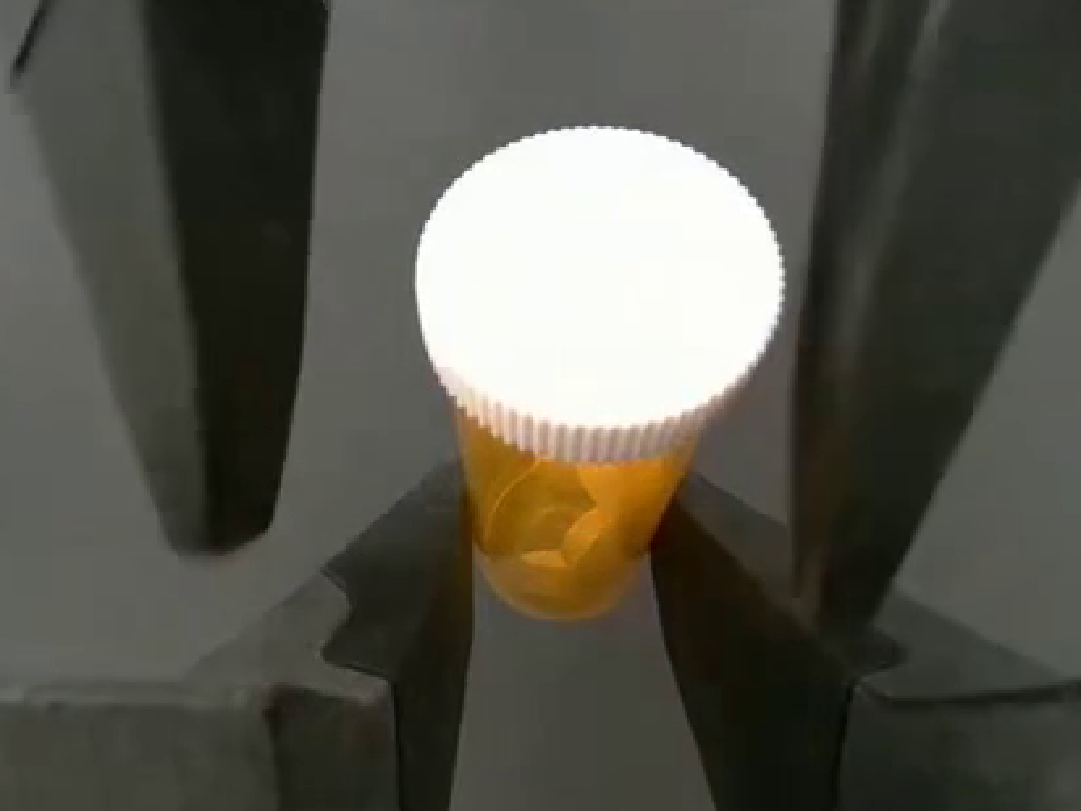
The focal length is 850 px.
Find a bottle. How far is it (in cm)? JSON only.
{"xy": [583, 384], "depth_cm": 6.1}
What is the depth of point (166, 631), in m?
0.178
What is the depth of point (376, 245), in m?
0.230
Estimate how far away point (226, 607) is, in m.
0.180
